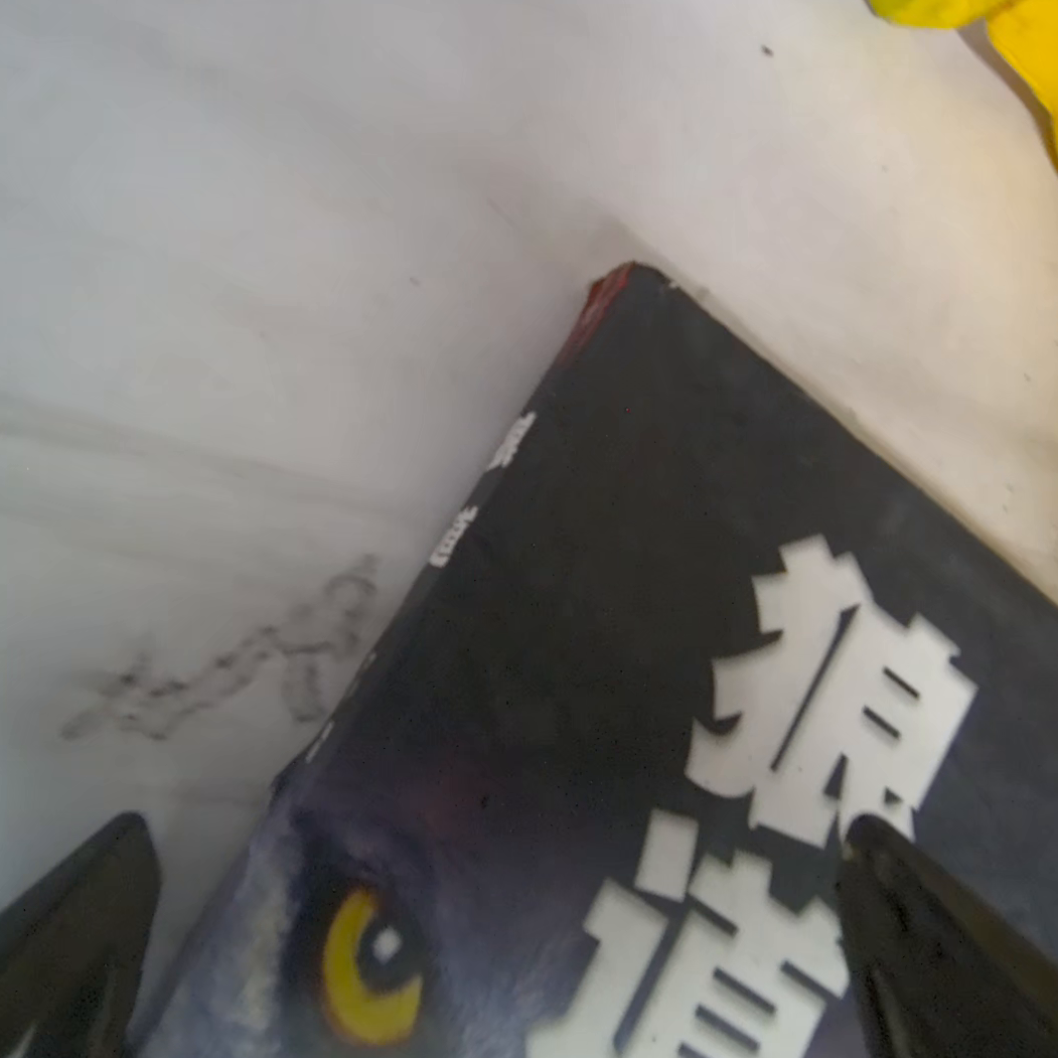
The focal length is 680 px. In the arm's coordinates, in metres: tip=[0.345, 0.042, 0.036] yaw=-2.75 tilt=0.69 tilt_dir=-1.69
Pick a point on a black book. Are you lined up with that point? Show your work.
Black book: at (603, 609)
Spot straight below the gripper: (507, 855)
Gap right in the picture ≈ 0.014 m
Gap up in the picture ≈ 0.032 m
Picture right, in the arm's axes = (cos(yaw), sin(yaw)) = (cos(-2.75), sin(-2.75)) = (-0.924, -0.382)
Picture up, in the arm's axes = (-sin(yaw), cos(yaw)) = (0.382, -0.924)
Move = gap right * picture right + gap up * picture up = 0.014 * (-0.924, -0.382) + 0.032 * (0.382, -0.924) = (-0.001, -0.035) m
Target = tip + move = (0.345, 0.042) + (-0.001, -0.035) = (0.344, 0.007) m
Length of the move = sqrt((-0.001)^2 + (-0.035)^2) = 0.035 m
Lined up (within 0.02 m)? 0.035 >= 0.02, so no
